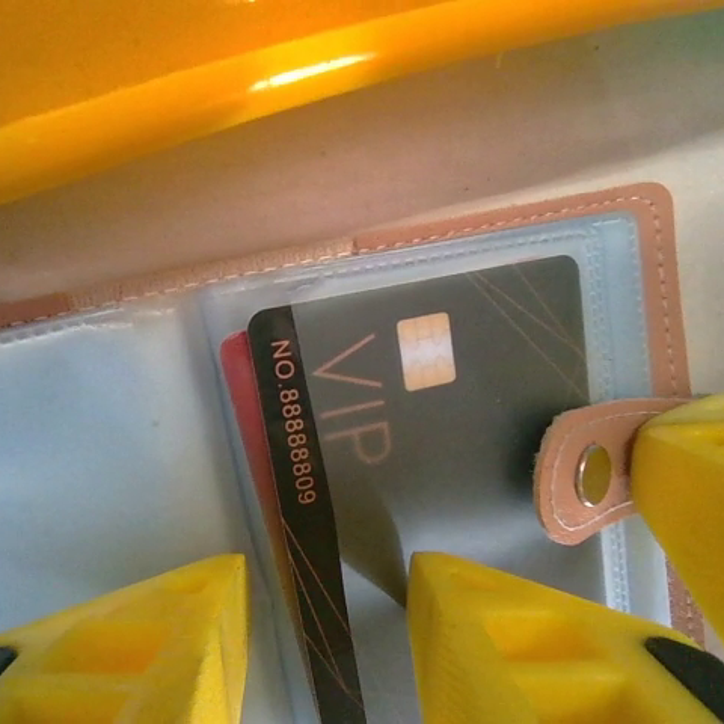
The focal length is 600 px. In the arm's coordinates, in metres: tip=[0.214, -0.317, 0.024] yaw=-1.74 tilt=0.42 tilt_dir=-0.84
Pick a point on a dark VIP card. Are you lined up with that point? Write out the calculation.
Dark VIP card: pixel (469, 409)
Spot straight below the gripper: (326, 578)
Error right in the image: about 0.024 m
Error up in the image: about 0.025 m
Image right, in the arm's axes = (cos(yaw), sin(yaw)) = (cos(-1.74), sin(-1.74)) = (-0.168, -0.986)
Image up, in the arm's axes = (-sin(yaw), cos(yaw)) = (0.986, -0.168)
Move = error right * image right + error up * image up = 0.024 * (-0.168, -0.986) + 0.025 * (0.986, -0.168) = (0.021, -0.028) m
Target = tip + move = (0.214, -0.317) + (0.021, -0.028) = (0.235, -0.345) m
Distance to move = sqrt(0.021^2 + (-0.028)^2) = 0.035 m
Lined up (within 0.02 m)? 0.035 >= 0.02, so no
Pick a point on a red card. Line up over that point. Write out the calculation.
Red card: pixel (236, 379)
Spot straight below the gripper: (326, 578)
Error right in the image: about -0.014 m
Error up in the image: about 0.032 m
Image right, in the arm's axes = (cos(yaw), sin(yaw)) = (cos(-1.74), sin(-1.74)) = (-0.168, -0.986)
Image up, in the arm's axes = (-sin(yaw), cos(yaw)) = (0.986, -0.168)
Move = error right * image right + error up * image up = -0.014 * (-0.168, -0.986) + 0.032 * (0.986, -0.168) = (0.034, 0.008) m
Target = tip + move = (0.214, -0.317) + (0.034, 0.008) = (0.248, -0.309) m
Distance to move = sqrt(0.034^2 + 0.008^2) = 0.035 m
Already lined up (within 0.02 m)? 0.035 >= 0.02, so no
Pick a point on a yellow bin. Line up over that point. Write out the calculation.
Yellow bin: pixel (139, 91)
Spot straight below the gripper: (326, 578)
Error right in the image: about -0.025 m
Error up in the image: about 0.064 m
Image right, in the arm's axes = (cos(yaw), sin(yaw)) = (cos(-1.74), sin(-1.74)) = (-0.168, -0.986)
Image up, in the arm's axes = (-sin(yaw), cos(yaw)) = (0.986, -0.168)
Move = error right * image right + error up * image up = -0.025 * (-0.168, -0.986) + 0.064 * (0.986, -0.168) = (0.067, 0.014) m
Target = tip + move = (0.214, -0.317) + (0.067, 0.014) = (0.281, -0.303) m
Distance to move = sqrt(0.067^2 + 0.014^2) = 0.068 m
Already lined up (within 0.02 m)? 0.068 >= 0.02, so no
